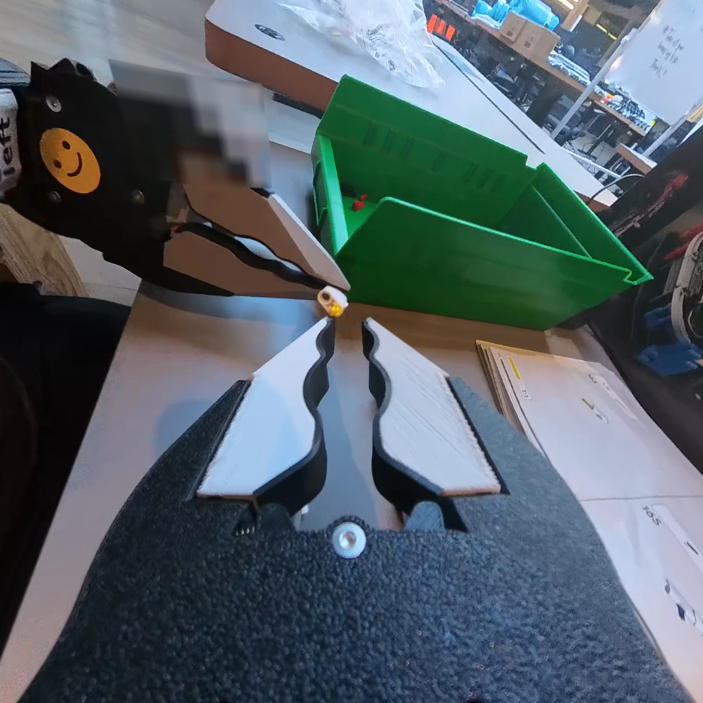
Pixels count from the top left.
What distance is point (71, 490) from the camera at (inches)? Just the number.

5.3

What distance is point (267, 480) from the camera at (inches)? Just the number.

2.6

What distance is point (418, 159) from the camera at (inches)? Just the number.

13.8

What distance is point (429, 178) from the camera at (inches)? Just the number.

14.6

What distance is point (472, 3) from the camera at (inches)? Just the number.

129.5

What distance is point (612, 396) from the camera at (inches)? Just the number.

12.2

